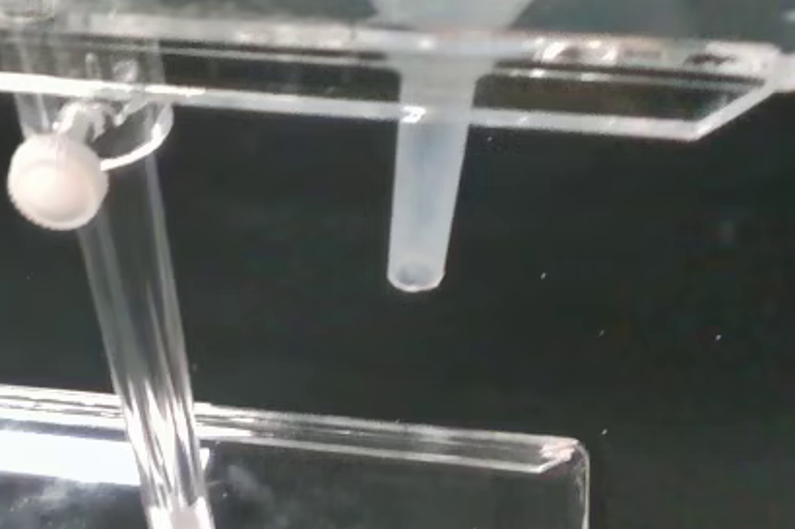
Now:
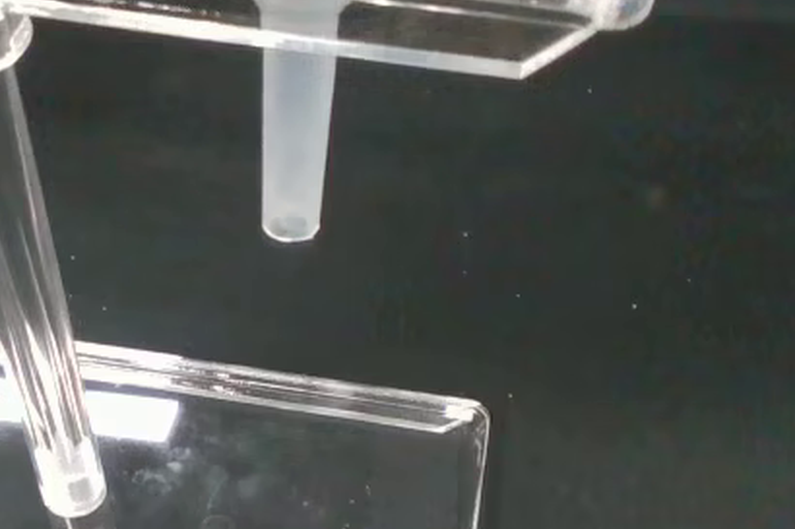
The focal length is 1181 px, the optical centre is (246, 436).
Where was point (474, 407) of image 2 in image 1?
[571, 446]
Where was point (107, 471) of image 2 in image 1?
[218, 528]
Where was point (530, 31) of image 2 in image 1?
[698, 95]
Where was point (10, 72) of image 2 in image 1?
[151, 155]
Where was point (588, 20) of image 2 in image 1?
[762, 82]
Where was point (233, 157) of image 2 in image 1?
[307, 215]
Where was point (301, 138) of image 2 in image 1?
[431, 200]
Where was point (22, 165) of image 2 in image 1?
[154, 240]
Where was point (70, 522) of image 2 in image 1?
out of view
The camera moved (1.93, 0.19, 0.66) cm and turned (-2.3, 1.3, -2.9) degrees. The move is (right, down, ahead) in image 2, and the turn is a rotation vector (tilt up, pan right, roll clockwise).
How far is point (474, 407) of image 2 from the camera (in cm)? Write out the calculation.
Same point in image 1: (571, 446)
Lens distortion: small
With the camera's turn undone = (571, 446) rotated by (2.3, -1.3, 2.9) degrees = (543, 414)
Shift in x = 543 - 474 = 69 px
Pixels from centre = 543 - 246 = 297 px
Depth = (focal length · move right - pixels from centre · move ahead) / shift = (1181 · 1.93 - 297 · 0.66) / 69 = (2279.33 - 196.02) / 69 = 2083.31 / 69 = 30.2 cm
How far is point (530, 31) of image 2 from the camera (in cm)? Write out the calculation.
Same point in image 1: (698, 95)
Lens distortion: small
With the camera's turn undone = (698, 95) rotated by (2.3, -1.3, 2.9) degrees = (691, 69)
Shift in x = 691 - 530 = 161 px
Pixels from centre = 691 - 246 = 445 px
Depth = (focal length · move right - pixels from centre · move ahead) / shift = (1181 · 1.93 - 445 · 0.66) / 161 = (2279.33 - 293.7) / 161 = 1985.63 / 161 = 12.3 cm
